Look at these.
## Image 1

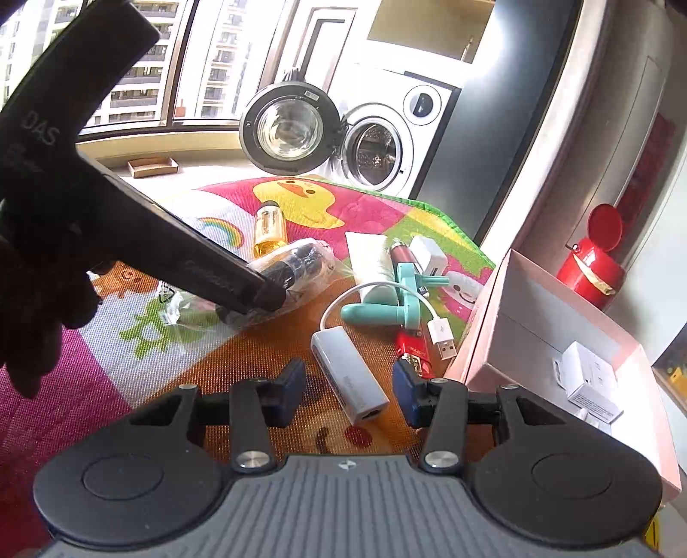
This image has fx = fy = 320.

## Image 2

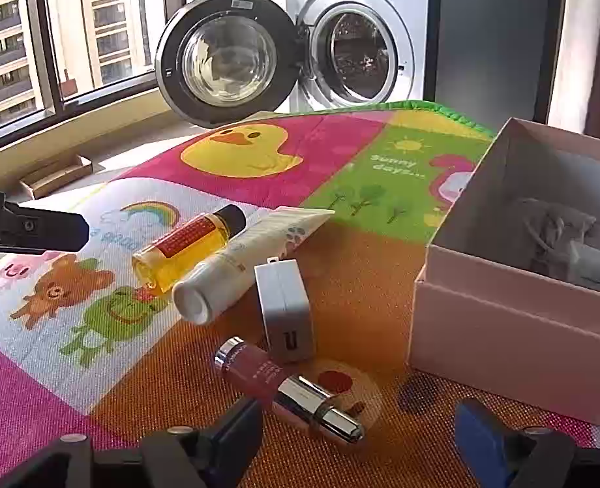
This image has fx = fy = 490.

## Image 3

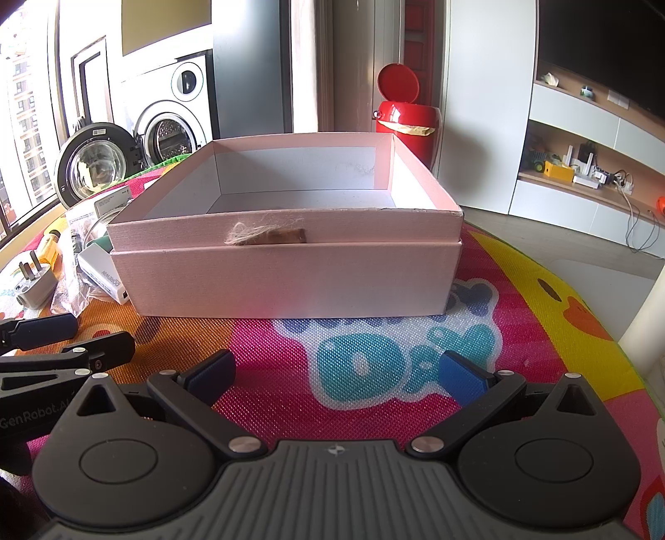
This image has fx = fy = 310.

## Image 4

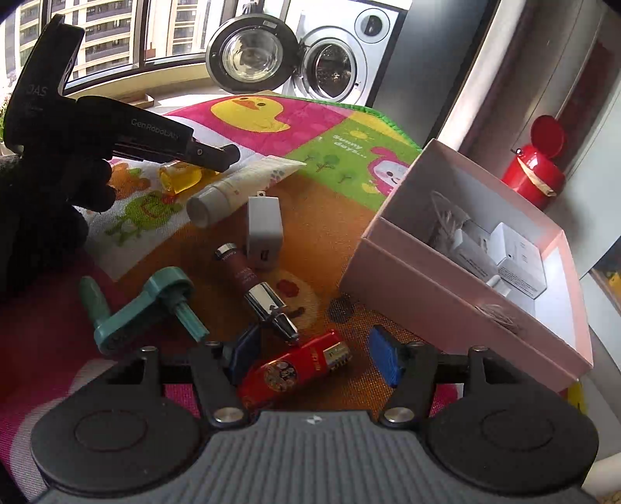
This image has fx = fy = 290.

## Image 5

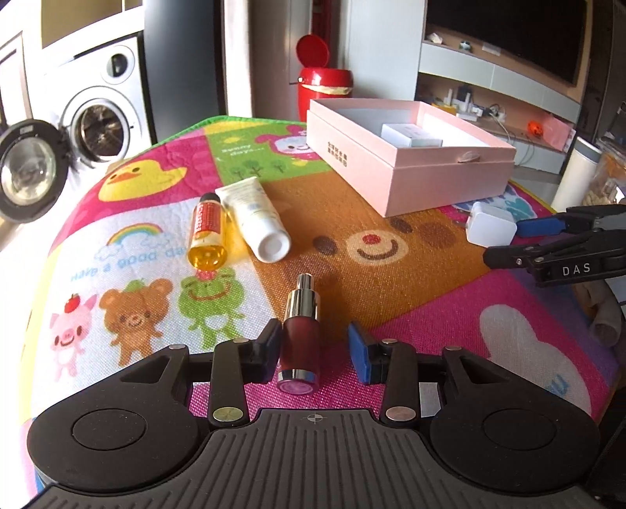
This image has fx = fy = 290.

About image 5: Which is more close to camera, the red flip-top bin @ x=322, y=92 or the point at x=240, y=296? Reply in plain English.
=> The red flip-top bin @ x=322, y=92 and the point at x=240, y=296 differ in depth, and the closer of them is the point at x=240, y=296.
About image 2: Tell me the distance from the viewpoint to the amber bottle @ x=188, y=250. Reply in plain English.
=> The distance between the lens and the amber bottle @ x=188, y=250 is 283 mm.
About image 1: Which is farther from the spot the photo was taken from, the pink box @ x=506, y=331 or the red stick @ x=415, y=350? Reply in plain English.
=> As for the pink box @ x=506, y=331 and the red stick @ x=415, y=350, the farther away is the pink box.
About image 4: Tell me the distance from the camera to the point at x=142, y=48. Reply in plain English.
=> The distance from the camera to the point at x=142, y=48 is 1271 mm.
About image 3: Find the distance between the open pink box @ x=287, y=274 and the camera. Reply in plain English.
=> The open pink box @ x=287, y=274 has a depth from the camera of 161 mm.
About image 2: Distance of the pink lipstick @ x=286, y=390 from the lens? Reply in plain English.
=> From where the picture was taken, the pink lipstick @ x=286, y=390 is about 190 mm away.
